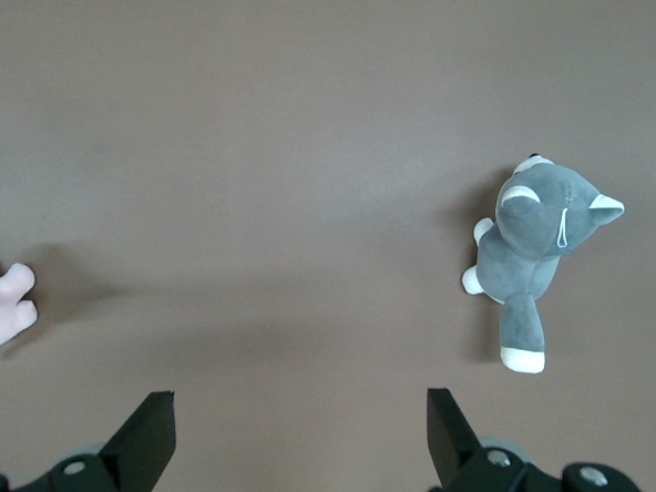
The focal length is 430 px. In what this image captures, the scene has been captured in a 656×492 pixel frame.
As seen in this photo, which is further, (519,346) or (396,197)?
(396,197)

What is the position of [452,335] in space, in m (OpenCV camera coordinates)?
(0.187, 0.134, 0.642)

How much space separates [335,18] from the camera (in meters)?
0.61

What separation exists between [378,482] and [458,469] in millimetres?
622

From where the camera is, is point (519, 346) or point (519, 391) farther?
point (519, 391)

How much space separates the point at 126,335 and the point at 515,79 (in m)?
0.68

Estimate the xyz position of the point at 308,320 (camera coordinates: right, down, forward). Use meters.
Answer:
(-0.028, 0.111, 0.637)

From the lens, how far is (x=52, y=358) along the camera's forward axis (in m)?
0.64

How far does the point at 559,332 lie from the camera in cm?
64.4

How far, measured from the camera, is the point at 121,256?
626 millimetres

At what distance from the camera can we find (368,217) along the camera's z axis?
62.8cm

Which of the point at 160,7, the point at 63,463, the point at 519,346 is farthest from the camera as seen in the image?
the point at 160,7

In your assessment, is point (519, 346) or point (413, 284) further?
point (413, 284)

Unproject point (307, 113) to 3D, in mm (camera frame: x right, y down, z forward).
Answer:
(-29, -191, 616)

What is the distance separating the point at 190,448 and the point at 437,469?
611 millimetres

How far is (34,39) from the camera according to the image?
0.60m

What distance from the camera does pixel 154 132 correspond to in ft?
2.02

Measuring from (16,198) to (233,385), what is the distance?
0.42 m

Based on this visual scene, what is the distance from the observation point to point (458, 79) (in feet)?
2.02

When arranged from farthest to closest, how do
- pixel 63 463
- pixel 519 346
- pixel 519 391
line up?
pixel 519 391 → pixel 519 346 → pixel 63 463

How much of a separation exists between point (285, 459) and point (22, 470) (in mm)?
395

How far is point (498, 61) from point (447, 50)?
76 millimetres

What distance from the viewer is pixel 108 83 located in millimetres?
609
